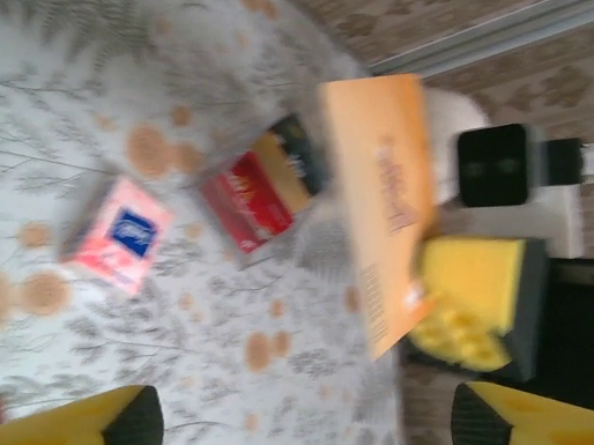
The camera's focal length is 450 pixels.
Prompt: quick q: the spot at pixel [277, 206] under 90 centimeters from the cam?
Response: Yes.

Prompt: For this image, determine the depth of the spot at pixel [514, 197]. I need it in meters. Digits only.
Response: 0.217

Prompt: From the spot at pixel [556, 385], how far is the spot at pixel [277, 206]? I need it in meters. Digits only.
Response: 0.293

